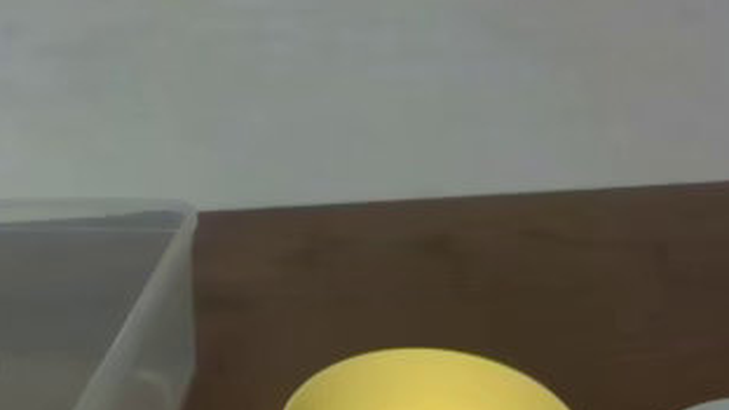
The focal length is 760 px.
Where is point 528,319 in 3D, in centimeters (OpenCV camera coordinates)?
(9.4, 6.9, 47.1)

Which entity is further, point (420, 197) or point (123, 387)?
point (420, 197)

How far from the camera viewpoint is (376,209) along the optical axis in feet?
2.04

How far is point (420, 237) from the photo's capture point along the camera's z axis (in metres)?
0.57

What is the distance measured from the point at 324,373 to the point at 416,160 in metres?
0.28

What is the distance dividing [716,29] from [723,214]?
0.13m

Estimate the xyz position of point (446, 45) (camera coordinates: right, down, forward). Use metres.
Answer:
(0.053, -0.109, 0.562)

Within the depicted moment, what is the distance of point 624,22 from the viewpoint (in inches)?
22.49

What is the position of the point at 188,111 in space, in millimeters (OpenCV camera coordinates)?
(-131, -70, 560)

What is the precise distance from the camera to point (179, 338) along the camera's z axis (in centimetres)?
37.5

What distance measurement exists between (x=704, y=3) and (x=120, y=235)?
1.380ft

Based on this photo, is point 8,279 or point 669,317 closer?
point 8,279

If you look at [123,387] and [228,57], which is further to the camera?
[228,57]

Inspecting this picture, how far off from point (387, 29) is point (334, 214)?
148 millimetres

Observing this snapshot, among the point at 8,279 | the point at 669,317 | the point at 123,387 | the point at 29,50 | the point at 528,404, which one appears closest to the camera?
the point at 123,387

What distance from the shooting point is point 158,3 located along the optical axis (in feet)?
1.73

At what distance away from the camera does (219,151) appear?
0.57 metres

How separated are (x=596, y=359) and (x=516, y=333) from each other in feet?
0.15

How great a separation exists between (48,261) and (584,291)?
32.3 centimetres

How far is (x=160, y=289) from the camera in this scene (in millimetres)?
318

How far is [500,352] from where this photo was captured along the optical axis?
0.44 metres

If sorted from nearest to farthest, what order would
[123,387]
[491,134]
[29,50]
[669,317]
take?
1. [123,387]
2. [669,317]
3. [29,50]
4. [491,134]

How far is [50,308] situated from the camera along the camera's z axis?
405 millimetres
